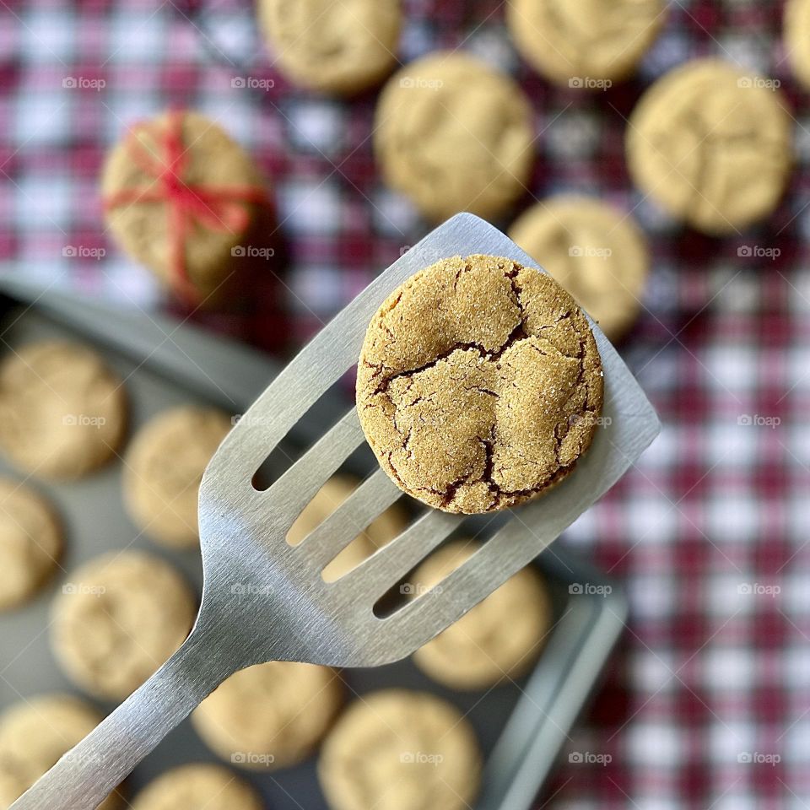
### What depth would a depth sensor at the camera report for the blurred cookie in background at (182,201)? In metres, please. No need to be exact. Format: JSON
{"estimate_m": 0.40}

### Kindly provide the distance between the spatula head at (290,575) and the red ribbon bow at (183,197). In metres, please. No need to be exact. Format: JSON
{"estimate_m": 0.13}

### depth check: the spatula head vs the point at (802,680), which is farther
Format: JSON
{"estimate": "point at (802,680)"}

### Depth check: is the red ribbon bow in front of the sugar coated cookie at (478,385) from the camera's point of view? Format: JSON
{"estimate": false}

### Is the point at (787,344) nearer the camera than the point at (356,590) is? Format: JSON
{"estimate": false}

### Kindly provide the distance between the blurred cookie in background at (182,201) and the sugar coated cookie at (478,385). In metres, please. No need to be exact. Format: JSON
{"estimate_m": 0.12}

